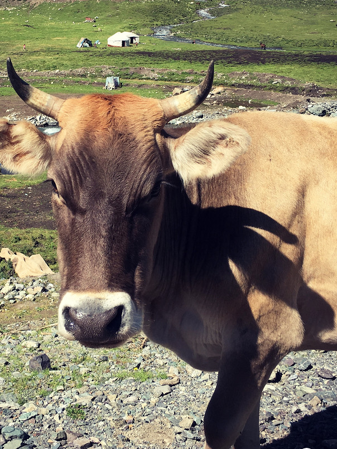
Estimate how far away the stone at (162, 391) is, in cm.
660.9
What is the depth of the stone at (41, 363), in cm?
759.8
